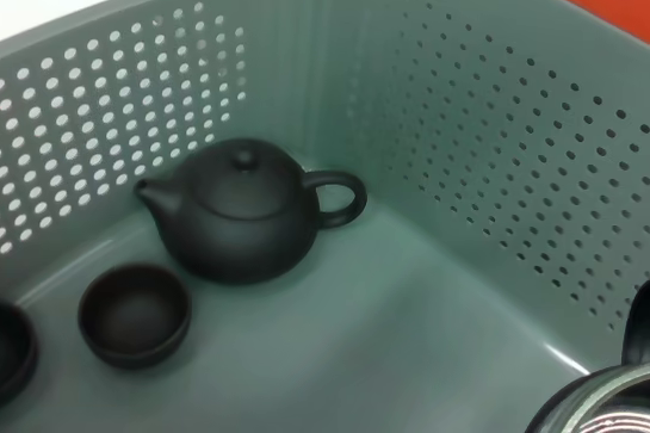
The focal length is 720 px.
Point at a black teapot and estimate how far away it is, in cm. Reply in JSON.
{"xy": [239, 217], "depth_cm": 32.9}
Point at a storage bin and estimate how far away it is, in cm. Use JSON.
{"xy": [410, 28], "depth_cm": 32.1}
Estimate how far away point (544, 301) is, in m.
0.354
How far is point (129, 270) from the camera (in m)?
0.343
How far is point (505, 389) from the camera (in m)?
0.337
